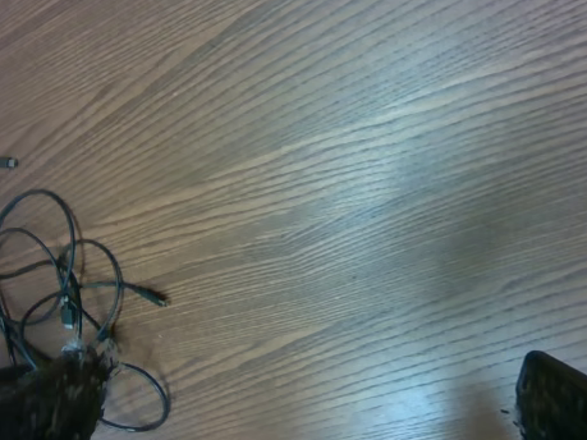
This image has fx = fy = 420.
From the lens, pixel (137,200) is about 42.2 cm away.
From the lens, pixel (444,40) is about 31.2 cm away.
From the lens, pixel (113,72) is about 41.0 cm away.
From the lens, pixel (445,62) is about 31.3 cm away.
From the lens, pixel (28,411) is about 7.0 cm away.
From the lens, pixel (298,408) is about 39.9 cm away.
